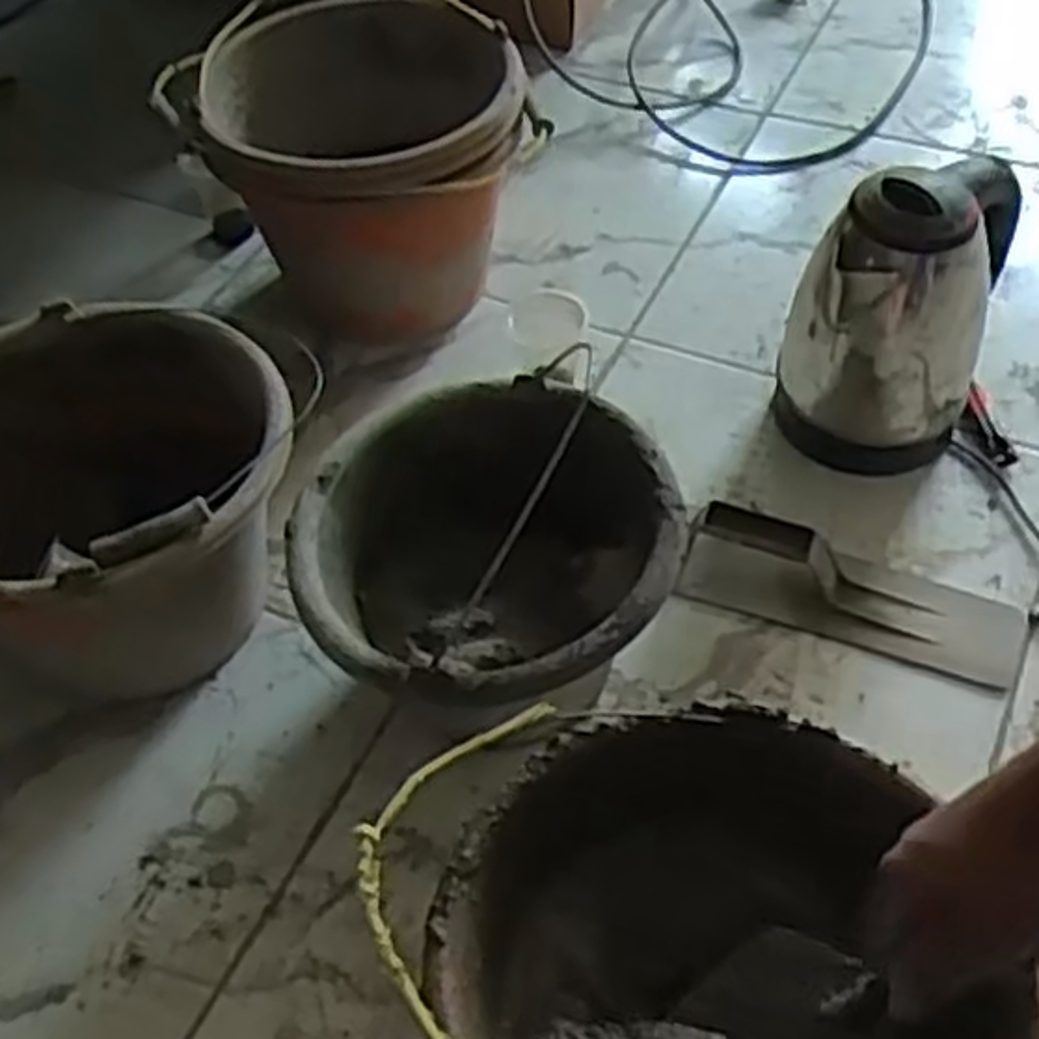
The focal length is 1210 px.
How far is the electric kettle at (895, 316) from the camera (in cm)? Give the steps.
Endpoints: (958, 161), (869, 476)
True size: about 26.1 cm
Size in pixels = sqrt((958 - 869)^2 + (476 - 161)^2) = 327 px
Distance = focal length * true size / size in pixels = 1210 * 26.1 / 327 = 96.6 cm
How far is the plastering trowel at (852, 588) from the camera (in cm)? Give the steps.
Endpoints: (687, 543), (1027, 644)
True size: about 26.5 cm
Size in pixels = sqrt((1027 - 687)^2 + (644 - 543)^2) = 355 px
Distance = focal length * true size / size in pixels = 1210 * 26.5 / 355 = 90.3 cm
